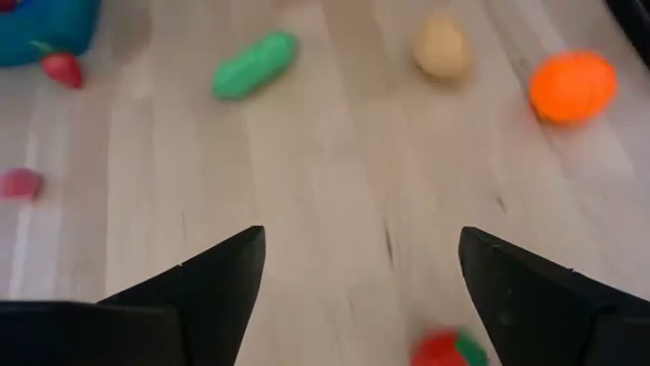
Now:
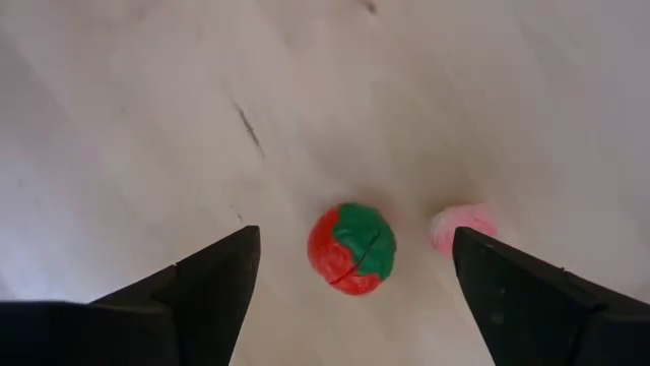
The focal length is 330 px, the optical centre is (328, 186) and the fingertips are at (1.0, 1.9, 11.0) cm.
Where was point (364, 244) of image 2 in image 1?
[475, 363]
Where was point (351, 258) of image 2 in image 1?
out of view
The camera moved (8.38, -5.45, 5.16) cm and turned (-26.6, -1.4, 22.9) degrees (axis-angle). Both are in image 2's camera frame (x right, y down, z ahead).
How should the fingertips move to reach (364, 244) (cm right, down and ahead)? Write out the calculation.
Match in image 1: (475, 363)
Lens distortion: small
Corrected for the turn = (475, 363) rotated by (26.6, 1.4, -22.9) degrees = (496, 135)
Disparity in x = 496 − 364 = 132 px
Pixels from centre = 496 − 328 = 168 px
Depth = (focal length × move right − pixels from centre × move ahead) / disparity = (330 × 8.38 − 168 × 5.16) / 132 = (2765.4 − 866.88) / 132 = 1898.52 / 132 = 14.4 cm
Right of the camera = (x − centre x) × depth / focal length = (364 − 328) × 14.4 / 330 = 1.6 cm
Down from the camera = (y − centre y) × depth / focal length = (244 − 186) × 14.4 / 330 = 2.5 cm
From the fingertips = (right, down, depth) − fingertips = (1.6, 2.5, 14.4) − (1.0, 1.9, 11.0) = (0.6, 0.6, 3.4) cm
Between the fingers? no
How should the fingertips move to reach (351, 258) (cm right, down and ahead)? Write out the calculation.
Match in image 1: out of view, so can't triangulate
Estimated depth ≈ 14.7 cm
Right of the camera = (x − centre x) × depth / focal length = (351 − 328) × 14.7 / 330 = 1.0 cm
Down from the camera = (y − centre y) × depth / focal length = (258 − 186) × 14.7 / 330 = 3.2 cm
From the fingertips = (right, down, depth) − fingertips = (1.0, 3.2, 14.7) − (1.0, 1.9, 11.0) = (0.0, 1.3, 3.7) cm
Between the fingers? no
